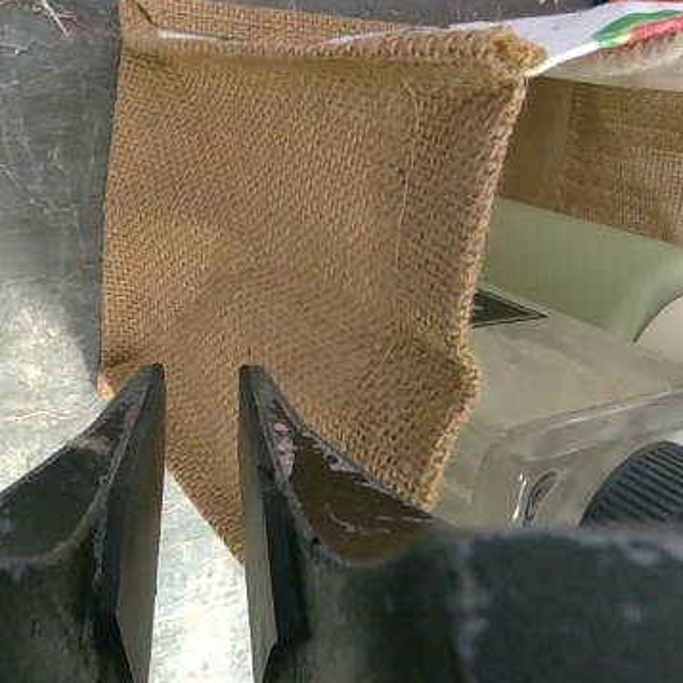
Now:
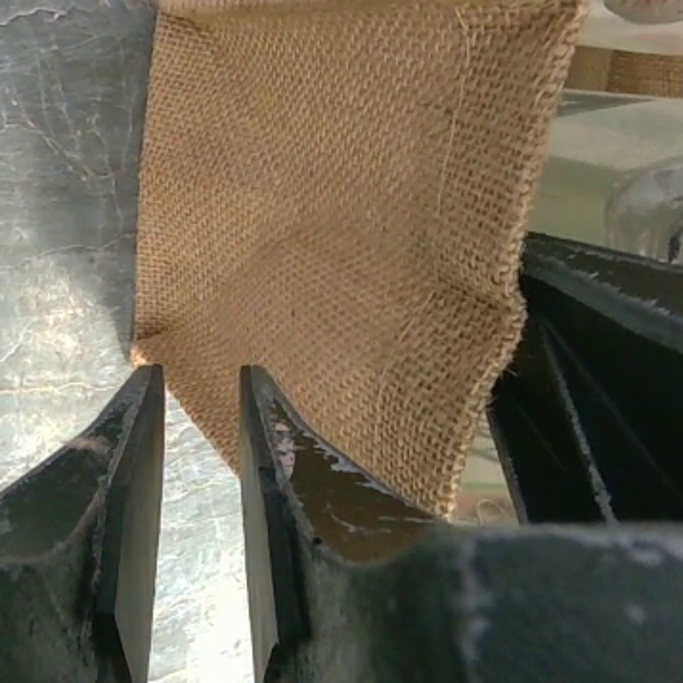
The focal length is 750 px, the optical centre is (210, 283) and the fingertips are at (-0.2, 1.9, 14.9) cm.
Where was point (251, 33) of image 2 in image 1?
[213, 74]
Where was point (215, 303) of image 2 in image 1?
[177, 334]
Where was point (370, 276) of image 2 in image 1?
[329, 321]
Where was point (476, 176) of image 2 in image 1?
[427, 239]
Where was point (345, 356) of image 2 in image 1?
[307, 401]
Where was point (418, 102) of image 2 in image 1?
[373, 158]
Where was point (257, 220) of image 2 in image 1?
[214, 255]
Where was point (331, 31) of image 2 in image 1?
[289, 81]
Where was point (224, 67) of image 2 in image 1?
[187, 104]
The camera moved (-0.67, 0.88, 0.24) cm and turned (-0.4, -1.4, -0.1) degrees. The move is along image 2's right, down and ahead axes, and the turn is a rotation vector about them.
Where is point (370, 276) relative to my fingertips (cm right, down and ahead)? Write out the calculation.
Same point in image 1: (329, 321)
Lens distortion: small
Without the rotation = (329, 321) rotated by (0.4, 1.4, 0.1) degrees = (348, 316)
Shift in y = 316 − 276 = 40 px
Pixels from centre = 316 − 283 = 33 px
Depth = (focal length × move down − pixels from centre × move ahead) ÷ shift = (750 × 0.88 − 33 × 0.24) ÷ 40 = (660 − 7.92) ÷ 40 = 652.08 ÷ 40 = 16.3 cm
Right of the camera = (x − centre x) × depth ÷ focal length = (370 − 210) × 16.3 ÷ 750 = 3.5 cm
Down from the camera = (y − centre y) × depth ÷ focal length = (276 − 283) × 16.3 ÷ 750 = -0.2 cm
From the fingertips = (right, down, depth) − fingertips = (3.5, -0.2, 16.3) − (-0.2, 1.9, 14.9) = (3.7, -2.1, 1.4) cm
Between the fingers? no
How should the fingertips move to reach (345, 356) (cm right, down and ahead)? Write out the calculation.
Same point in image 1: (307, 401)
Lens distortion: small
Without the rotation = (307, 401) rotated by (0.4, 1.4, 0.1) degrees = (325, 396)
Shift in y = 396 − 356 = 40 px
Pixels from centre = 396 − 283 = 113 px
Depth = (focal length × move down − pixels from centre × move ahead) ÷ shift = (750 × 0.88 − 113 × 0.24) ÷ 40 = (660 − 27.12) ÷ 40 = 632.88 ÷ 40 = 15.8 cm
Right of the camera = (x − centre x) × depth ÷ focal length = (345 − 210) × 15.8 ÷ 750 = 2.8 cm
Down from the camera = (y − centre y) × depth ÷ focal length = (356 − 283) × 15.8 ÷ 750 = 1.5 cm
From the fingertips = (right, down, depth) − fingertips = (2.8, 1.5, 15.8) − (-0.2, 1.9, 14.9) = (3.0, -0.4, 0.9) cm
Between the fingers? maybe
